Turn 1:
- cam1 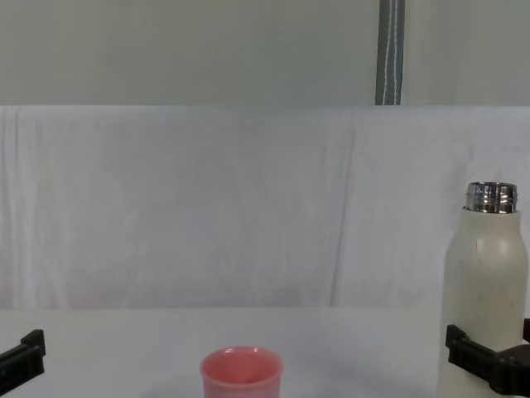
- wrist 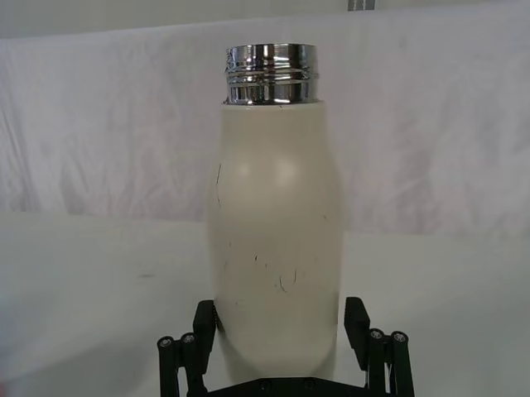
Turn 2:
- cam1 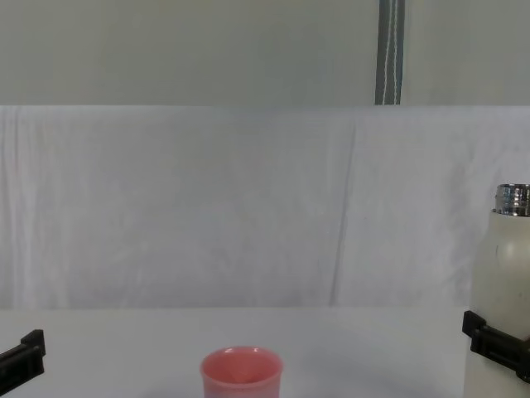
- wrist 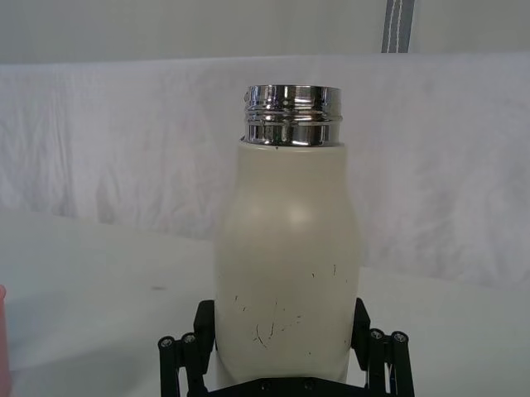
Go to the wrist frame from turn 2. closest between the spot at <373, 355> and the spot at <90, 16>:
The spot at <373, 355>
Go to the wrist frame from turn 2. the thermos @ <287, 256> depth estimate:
5.0 in
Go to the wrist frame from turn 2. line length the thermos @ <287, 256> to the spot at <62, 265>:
17.9 in
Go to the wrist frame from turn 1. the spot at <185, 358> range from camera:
5.7 in
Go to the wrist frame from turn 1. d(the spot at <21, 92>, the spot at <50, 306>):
18.4 in
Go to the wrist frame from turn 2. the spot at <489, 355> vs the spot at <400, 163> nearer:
The spot at <489, 355>
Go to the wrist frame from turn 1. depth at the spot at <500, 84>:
17.7 in
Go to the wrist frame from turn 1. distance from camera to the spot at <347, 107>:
19.4 in
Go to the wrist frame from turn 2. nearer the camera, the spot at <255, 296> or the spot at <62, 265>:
The spot at <255, 296>
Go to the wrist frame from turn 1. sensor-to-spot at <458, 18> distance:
17.1 in
